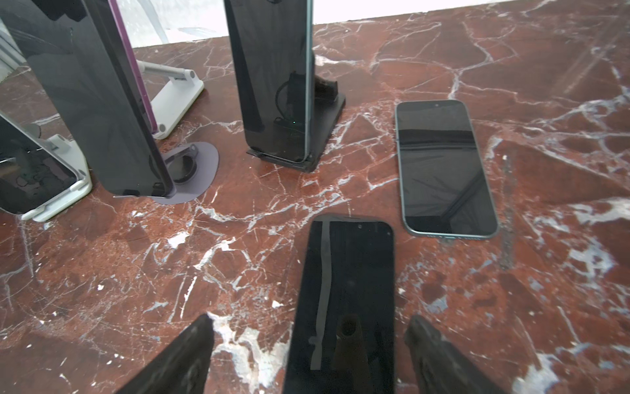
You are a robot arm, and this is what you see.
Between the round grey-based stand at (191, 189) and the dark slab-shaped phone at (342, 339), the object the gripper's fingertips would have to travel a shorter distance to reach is the dark slab-shaped phone.
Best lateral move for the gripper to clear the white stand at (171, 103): right.
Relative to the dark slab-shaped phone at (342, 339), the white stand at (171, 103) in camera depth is farther.
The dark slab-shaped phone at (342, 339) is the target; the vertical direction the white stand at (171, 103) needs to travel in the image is down.
